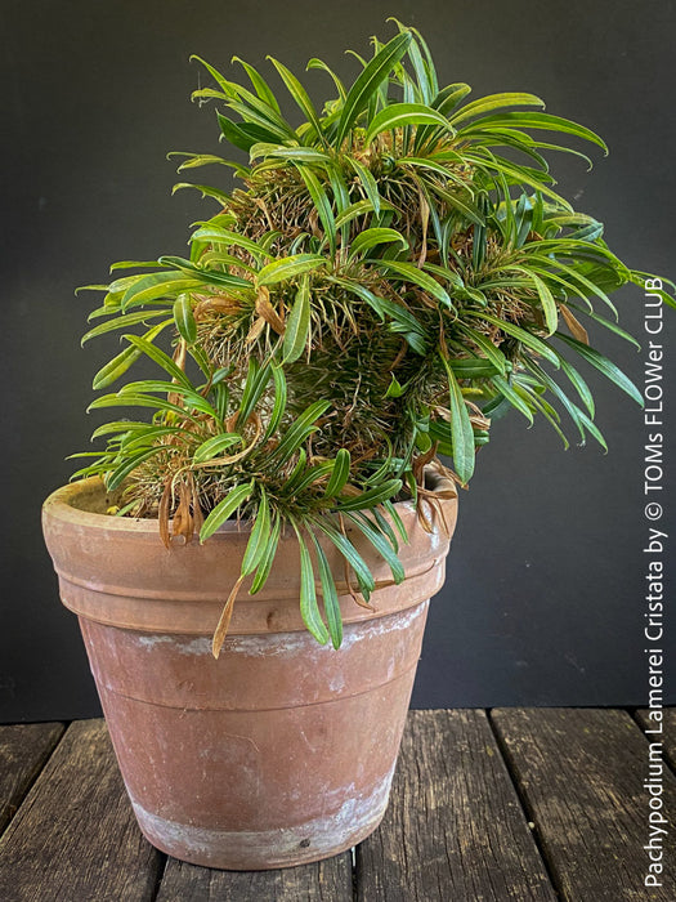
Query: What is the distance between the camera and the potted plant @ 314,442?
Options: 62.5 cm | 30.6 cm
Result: 62.5 cm
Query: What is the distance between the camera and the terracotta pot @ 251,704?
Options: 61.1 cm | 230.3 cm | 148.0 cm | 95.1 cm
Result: 61.1 cm
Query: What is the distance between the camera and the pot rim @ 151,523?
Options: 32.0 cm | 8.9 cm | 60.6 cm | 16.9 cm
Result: 60.6 cm
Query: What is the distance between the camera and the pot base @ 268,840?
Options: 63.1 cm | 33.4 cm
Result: 63.1 cm
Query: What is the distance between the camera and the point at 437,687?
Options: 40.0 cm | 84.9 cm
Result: 84.9 cm
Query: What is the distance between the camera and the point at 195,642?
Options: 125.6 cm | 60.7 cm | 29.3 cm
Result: 60.7 cm
